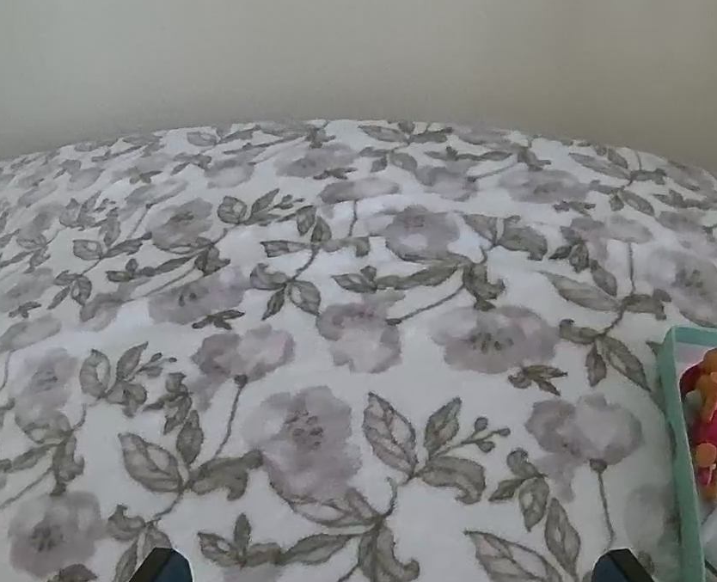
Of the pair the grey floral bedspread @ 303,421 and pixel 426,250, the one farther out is pixel 426,250.
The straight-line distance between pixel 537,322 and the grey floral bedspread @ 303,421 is 15.6 centimeters.
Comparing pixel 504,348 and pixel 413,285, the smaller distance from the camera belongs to pixel 504,348.
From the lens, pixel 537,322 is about 31.9 centimeters away.
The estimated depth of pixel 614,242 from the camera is 35.6 centimeters.
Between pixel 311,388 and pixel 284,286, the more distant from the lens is pixel 284,286.
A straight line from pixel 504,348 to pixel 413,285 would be 7.7 centimeters long.
